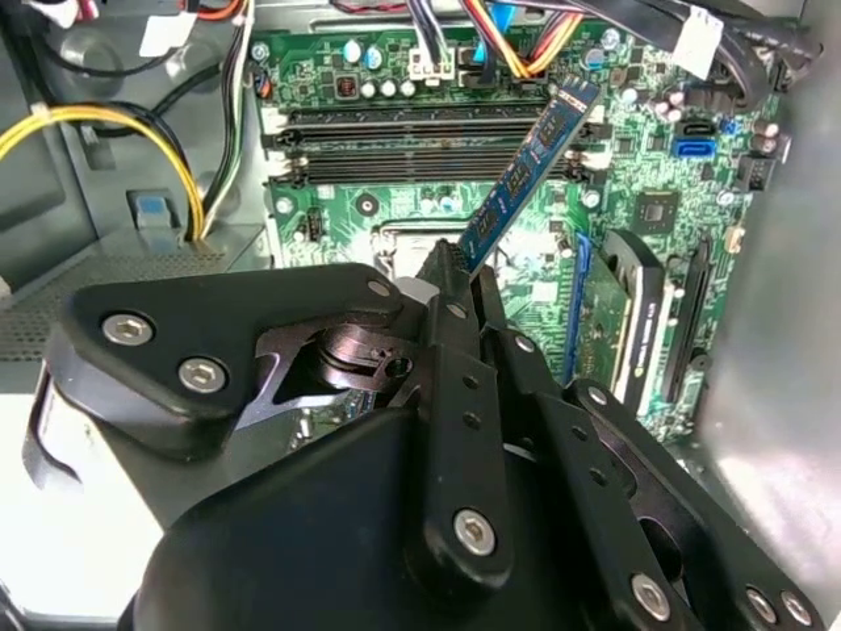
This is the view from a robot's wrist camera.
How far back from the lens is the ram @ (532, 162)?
I'd estimate 0.151 m.

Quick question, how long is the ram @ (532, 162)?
Looks like 0.061 m.

